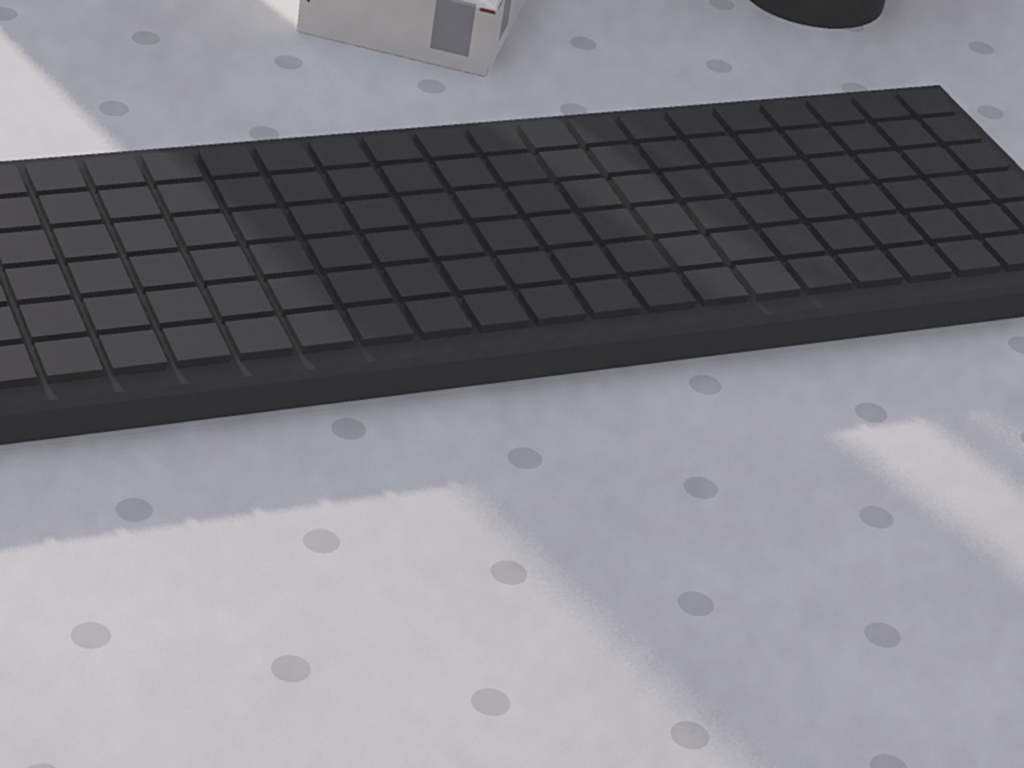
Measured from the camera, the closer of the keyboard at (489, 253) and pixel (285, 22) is the keyboard at (489, 253).
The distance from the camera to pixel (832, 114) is 883 millimetres.
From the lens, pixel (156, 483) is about 690 millimetres away.
